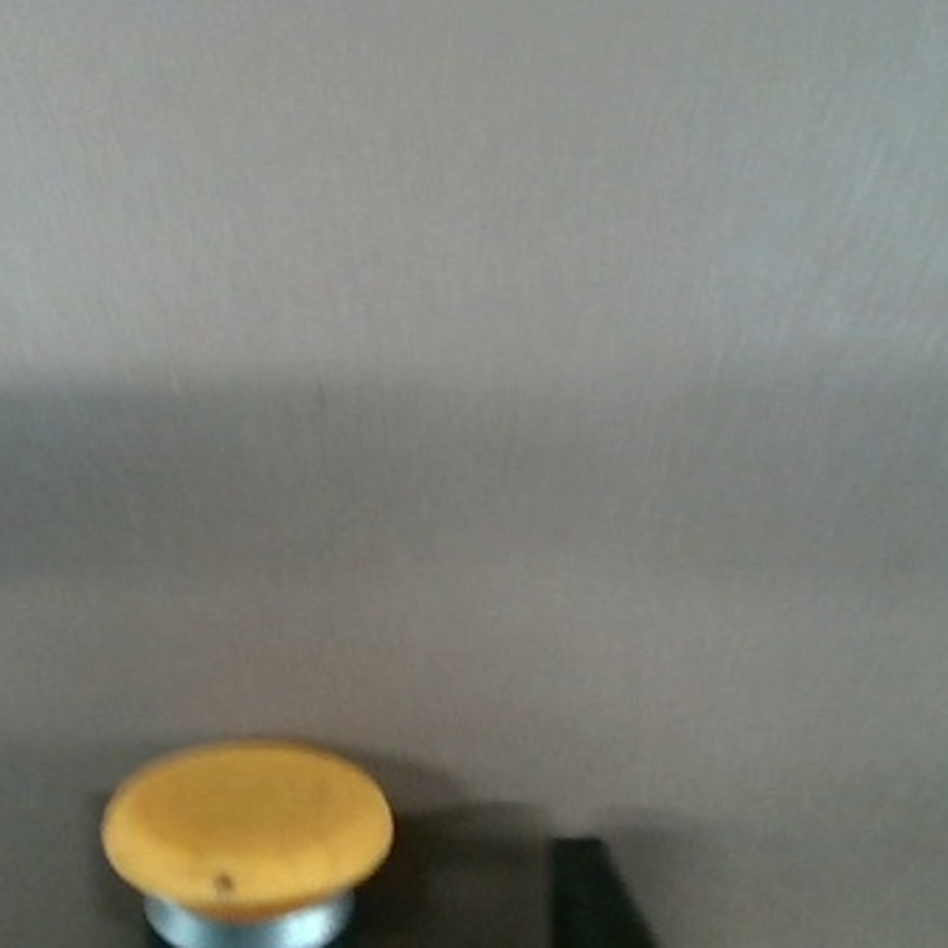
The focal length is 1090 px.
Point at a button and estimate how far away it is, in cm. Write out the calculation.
Position in the image: (246, 839)
Endpoints: (102, 832), (392, 832)
Size in pixels = 392 − 102 = 290 px
True size ≈ 3.9 cm
Depth = focal length × true size / size in pixels = 1090 × 3.9 / 290 = 14.7 cm
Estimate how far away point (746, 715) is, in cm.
15.4
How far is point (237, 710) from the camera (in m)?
0.163
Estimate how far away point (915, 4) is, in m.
0.139
